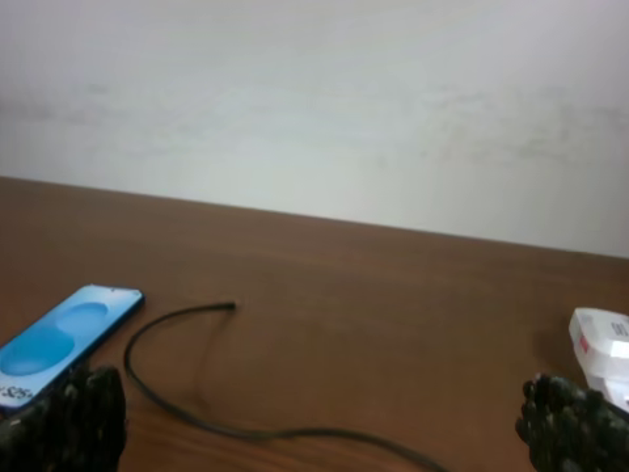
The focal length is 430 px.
**Question:** How far is the fingertip position from the phone at 11,378? Use cm. Round it. Number only.
**Answer:** 36

